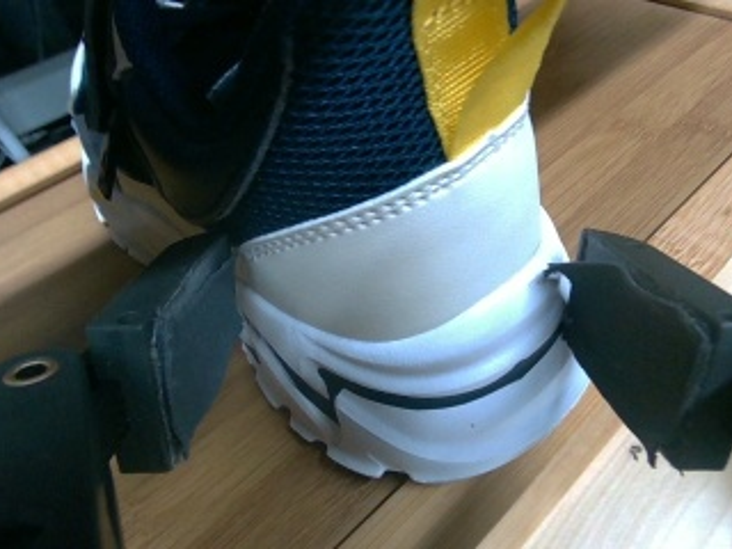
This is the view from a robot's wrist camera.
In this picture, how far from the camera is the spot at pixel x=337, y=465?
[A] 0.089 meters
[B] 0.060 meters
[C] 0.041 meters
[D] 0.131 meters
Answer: [D] 0.131 meters
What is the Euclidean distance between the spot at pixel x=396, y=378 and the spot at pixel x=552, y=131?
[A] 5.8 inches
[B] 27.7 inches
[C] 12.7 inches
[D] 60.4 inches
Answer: [A] 5.8 inches
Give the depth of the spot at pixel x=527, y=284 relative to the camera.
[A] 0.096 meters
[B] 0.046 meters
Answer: [A] 0.096 meters
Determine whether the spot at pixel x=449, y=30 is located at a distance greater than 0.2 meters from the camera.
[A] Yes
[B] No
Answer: [B] No
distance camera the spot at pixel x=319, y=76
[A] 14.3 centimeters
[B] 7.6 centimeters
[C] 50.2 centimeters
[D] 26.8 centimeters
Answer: [B] 7.6 centimeters
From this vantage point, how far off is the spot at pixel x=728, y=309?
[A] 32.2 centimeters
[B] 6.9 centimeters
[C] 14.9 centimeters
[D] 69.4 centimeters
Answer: [B] 6.9 centimeters
